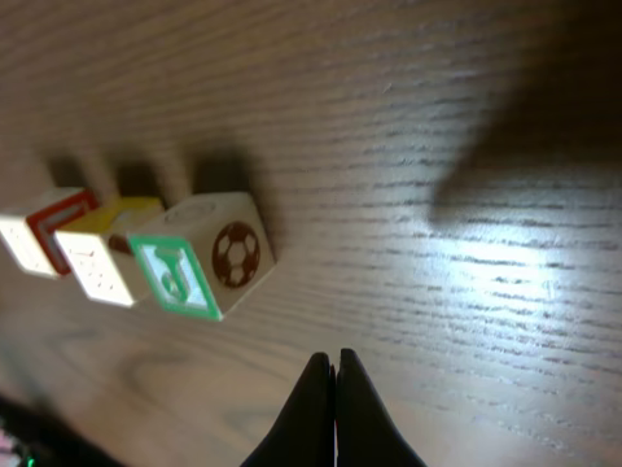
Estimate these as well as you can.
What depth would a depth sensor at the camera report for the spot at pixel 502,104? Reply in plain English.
Maybe 8.5 centimeters.
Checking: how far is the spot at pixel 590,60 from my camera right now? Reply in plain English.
I'd say 7.4 centimeters.
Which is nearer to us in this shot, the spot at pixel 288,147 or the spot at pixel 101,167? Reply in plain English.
The spot at pixel 288,147 sits closer.
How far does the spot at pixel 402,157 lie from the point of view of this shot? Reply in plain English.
Roughly 10.3 centimeters.
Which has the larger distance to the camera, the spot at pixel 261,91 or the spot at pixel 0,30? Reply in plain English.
The spot at pixel 0,30 lies farther out.
